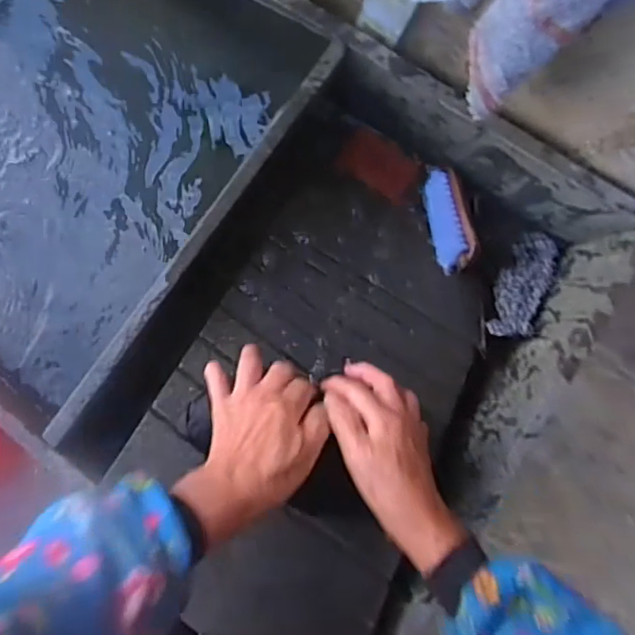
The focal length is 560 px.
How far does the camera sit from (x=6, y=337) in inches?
22.38

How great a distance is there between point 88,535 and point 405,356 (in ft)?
1.298

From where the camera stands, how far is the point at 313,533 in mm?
585

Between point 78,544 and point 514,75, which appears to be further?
point 514,75

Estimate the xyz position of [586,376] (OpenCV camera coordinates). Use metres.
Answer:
(0.488, 0.089, 1.240)

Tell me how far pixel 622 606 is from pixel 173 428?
1084 millimetres

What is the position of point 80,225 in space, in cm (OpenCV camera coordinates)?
(-26.4, -10.1, 57.2)

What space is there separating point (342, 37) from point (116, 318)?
38.5cm

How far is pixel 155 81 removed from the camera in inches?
22.80

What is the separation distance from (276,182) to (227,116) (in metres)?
0.106

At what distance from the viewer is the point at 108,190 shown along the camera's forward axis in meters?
0.572

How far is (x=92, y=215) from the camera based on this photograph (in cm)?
57.2

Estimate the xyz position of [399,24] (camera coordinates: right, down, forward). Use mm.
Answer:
(81, -299, 546)

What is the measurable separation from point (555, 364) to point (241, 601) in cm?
36.6

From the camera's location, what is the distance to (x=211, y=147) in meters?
0.577

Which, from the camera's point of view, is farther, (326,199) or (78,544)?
(326,199)

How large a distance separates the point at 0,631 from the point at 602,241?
2.113 ft

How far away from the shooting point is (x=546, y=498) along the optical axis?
4.218 ft

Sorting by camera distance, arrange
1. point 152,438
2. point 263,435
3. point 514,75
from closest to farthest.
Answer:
point 514,75, point 263,435, point 152,438

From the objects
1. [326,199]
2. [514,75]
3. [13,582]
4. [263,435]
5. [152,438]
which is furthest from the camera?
[326,199]

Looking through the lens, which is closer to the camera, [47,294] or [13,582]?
[13,582]

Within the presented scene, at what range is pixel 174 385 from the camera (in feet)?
1.870

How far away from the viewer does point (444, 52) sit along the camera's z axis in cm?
57.4
